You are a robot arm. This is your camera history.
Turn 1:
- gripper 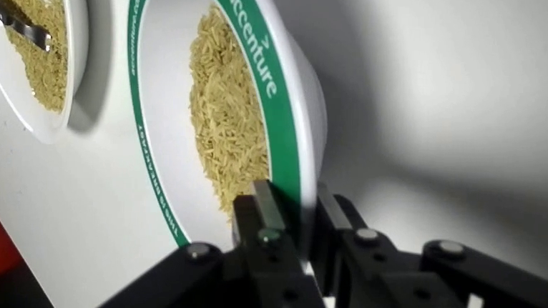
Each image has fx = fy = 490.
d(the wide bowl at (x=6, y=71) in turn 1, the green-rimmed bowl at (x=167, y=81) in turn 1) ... 28.5cm
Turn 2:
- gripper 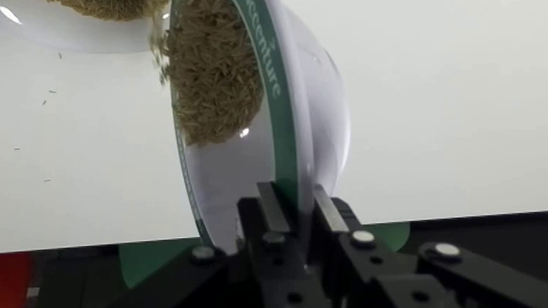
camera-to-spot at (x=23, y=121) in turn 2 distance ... 51.4cm
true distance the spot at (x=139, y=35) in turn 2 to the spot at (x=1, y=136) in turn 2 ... 23.7cm
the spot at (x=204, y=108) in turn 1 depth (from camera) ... 25.3cm
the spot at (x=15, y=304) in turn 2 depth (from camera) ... 80.5cm
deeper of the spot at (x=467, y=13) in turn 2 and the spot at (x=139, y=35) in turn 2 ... the spot at (x=467, y=13) in turn 2
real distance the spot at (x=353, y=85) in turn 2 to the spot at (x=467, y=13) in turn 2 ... 12.2cm
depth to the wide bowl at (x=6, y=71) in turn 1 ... 44.8cm
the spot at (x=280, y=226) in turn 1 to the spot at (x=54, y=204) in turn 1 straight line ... 48.7cm
